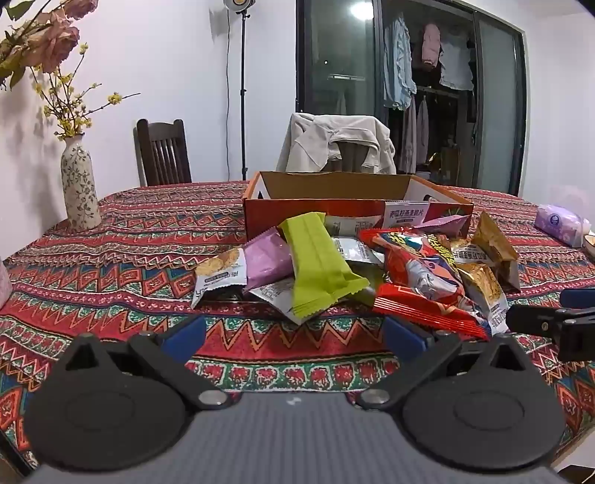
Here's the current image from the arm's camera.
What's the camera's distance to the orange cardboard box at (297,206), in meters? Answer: I'd estimate 0.325 meters.
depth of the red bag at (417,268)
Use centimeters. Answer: The depth is 19.5 centimeters.
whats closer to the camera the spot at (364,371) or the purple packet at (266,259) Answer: The spot at (364,371) sits closer.
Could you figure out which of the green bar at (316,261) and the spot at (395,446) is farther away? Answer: That's the green bar at (316,261).
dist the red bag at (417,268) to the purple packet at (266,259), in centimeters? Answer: About 14.5 centimeters.
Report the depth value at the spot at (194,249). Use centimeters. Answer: 35.9 centimeters or so.
